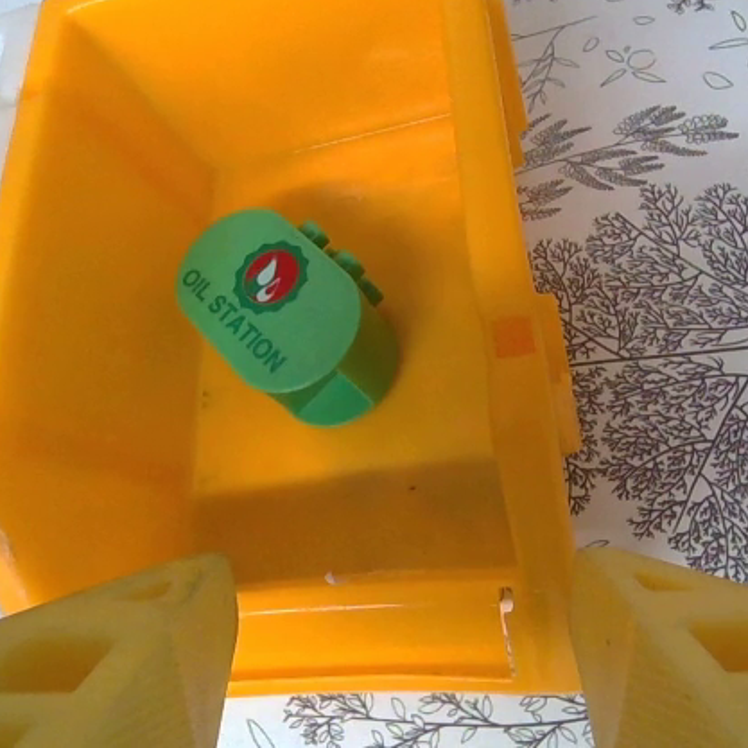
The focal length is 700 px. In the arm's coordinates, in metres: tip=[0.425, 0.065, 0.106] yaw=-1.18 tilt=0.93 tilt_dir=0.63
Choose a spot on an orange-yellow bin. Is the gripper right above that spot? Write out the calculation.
Orange-yellow bin: at (311, 67)
Spot straight below the gripper: (476, 605)
Gap right in the picture ≈ -0.038 m
Gap up in the picture ≈ 0.147 m
Picture right, in the arm's axes = (cos(yaw), sin(yaw)) = (cos(-1.18), sin(-1.18)) = (0.381, -0.925)
Picture up, in the arm's axes = (-sin(yaw), cos(yaw)) = (0.925, 0.381)
Move = gap right · picture right + gap up · picture up = -0.038 · (0.381, -0.925) + 0.147 · (0.925, 0.381) = (0.121, 0.091) m
New position = tip + move = (0.425, 0.065) + (0.121, 0.091) = (0.546, 0.156) m
Length of the move = √(0.121² + 0.091²) = 0.151 m
Lined up (within 0.02 m)? 0.151 ≥ 0.02, so no
